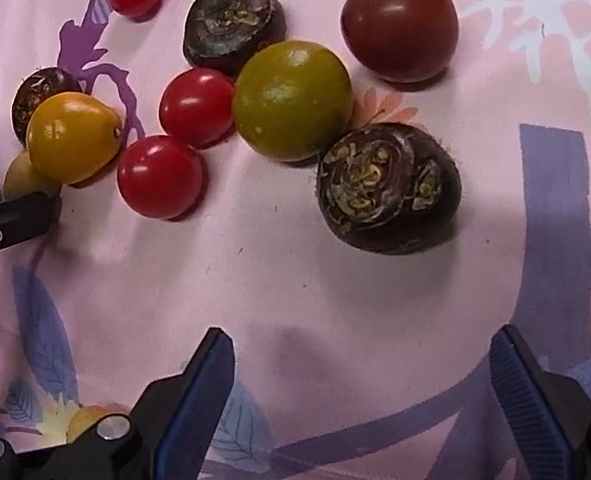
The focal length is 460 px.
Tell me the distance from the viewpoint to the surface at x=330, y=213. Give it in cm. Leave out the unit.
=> 13.4
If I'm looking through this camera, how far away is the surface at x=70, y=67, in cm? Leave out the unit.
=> 21.6
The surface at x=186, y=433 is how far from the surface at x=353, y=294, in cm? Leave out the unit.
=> 7.4
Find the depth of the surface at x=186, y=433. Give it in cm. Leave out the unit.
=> 8.6
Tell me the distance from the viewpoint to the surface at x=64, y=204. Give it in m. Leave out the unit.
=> 0.192
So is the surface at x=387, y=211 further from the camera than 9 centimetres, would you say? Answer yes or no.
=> Yes.
